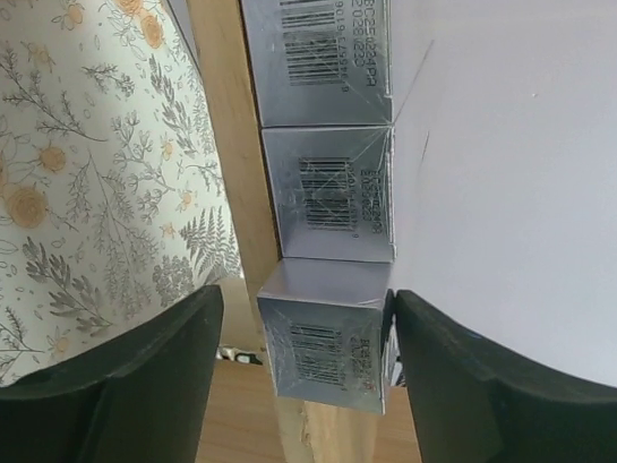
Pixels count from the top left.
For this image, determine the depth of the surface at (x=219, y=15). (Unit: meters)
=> 0.113 meters.
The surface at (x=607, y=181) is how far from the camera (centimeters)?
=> That's 49.7 centimeters.
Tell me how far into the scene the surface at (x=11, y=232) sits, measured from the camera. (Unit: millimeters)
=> I'd say 283 millimeters.
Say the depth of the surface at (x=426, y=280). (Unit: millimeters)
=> Approximately 730 millimeters.
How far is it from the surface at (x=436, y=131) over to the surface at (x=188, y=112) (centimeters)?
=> My estimate is 27.4 centimeters.
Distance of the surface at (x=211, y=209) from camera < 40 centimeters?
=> No
